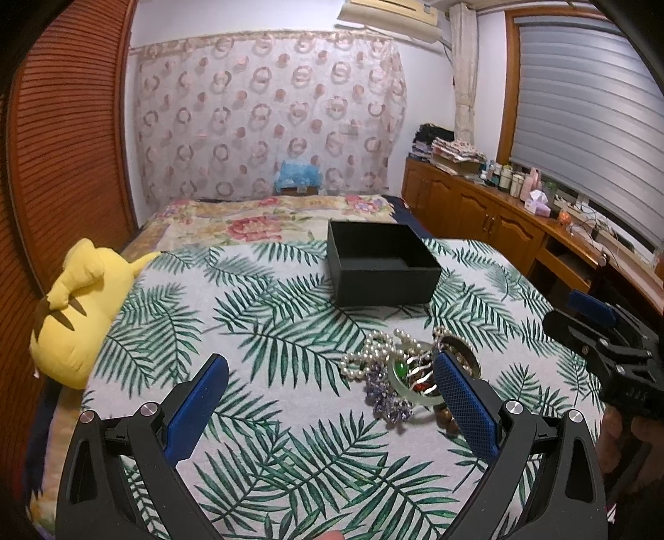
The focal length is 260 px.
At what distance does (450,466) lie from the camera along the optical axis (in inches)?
6.19

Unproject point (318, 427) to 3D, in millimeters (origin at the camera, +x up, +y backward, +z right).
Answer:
(-120, -188, -11)

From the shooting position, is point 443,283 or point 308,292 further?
point 443,283

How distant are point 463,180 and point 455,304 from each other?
5.054 ft

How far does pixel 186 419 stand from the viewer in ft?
0.21

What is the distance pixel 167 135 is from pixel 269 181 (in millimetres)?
995

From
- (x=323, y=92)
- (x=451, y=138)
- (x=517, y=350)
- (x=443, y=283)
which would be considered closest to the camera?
(x=517, y=350)

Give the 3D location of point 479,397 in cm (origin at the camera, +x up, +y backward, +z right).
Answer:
(-4.0, -7.2, 5.2)

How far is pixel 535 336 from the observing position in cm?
27.9

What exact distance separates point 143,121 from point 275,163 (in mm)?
1254

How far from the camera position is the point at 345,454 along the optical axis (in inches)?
6.70

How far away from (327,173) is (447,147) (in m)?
1.01

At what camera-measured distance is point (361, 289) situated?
0.29 metres

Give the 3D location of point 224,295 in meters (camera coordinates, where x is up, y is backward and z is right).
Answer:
(-0.017, -0.308, -0.138)

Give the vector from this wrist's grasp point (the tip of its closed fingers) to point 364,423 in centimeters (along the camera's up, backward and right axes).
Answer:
(-8.5, -6.3, 2.8)

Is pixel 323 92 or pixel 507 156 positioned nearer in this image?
pixel 507 156

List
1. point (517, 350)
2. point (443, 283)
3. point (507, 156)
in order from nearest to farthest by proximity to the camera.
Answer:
1. point (517, 350)
2. point (443, 283)
3. point (507, 156)

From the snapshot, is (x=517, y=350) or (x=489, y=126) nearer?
(x=517, y=350)

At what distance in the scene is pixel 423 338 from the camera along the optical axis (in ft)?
0.90

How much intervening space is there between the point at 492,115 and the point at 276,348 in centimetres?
226.6

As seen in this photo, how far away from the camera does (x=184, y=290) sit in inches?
12.09

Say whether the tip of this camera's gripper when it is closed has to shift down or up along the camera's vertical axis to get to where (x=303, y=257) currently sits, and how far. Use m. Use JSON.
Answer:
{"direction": "up", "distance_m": 0.074}

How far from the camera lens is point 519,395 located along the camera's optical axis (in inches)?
8.16

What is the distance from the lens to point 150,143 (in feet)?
4.82

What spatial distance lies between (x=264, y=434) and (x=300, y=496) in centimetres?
6.0

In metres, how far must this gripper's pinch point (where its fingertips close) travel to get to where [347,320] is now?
0.16

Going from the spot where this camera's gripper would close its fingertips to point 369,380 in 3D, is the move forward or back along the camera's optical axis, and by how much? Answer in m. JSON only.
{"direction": "forward", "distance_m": 0.087}
